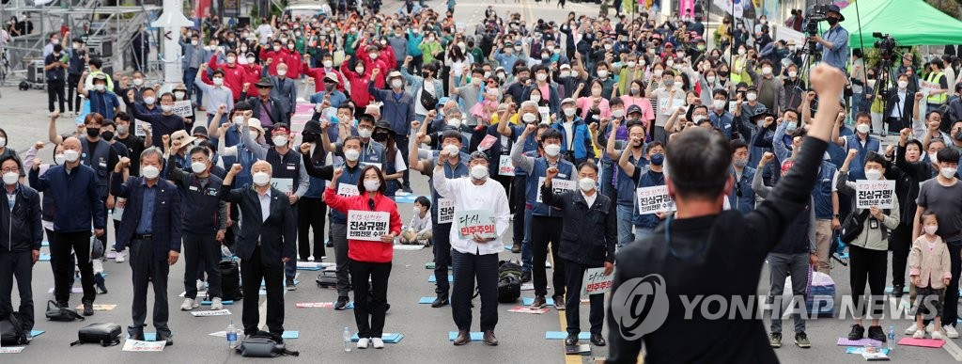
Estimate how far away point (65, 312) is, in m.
12.891
